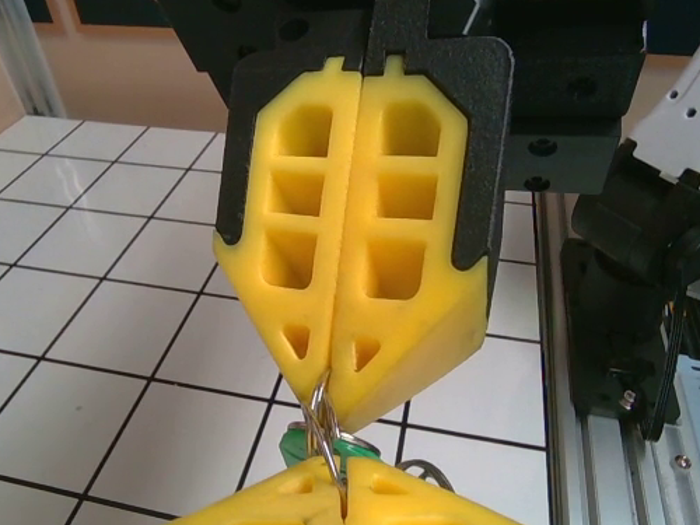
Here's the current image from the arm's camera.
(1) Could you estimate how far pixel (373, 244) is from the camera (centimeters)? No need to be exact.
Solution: That's 10 centimeters.
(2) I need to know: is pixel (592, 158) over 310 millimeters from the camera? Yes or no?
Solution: no
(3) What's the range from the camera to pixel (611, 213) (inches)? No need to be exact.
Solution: It's roughly 15 inches from the lens.
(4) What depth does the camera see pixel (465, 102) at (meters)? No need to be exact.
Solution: I'd say 0.10 meters.
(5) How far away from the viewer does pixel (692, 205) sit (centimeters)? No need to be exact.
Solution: 35 centimeters.
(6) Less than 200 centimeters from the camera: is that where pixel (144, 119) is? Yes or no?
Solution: yes
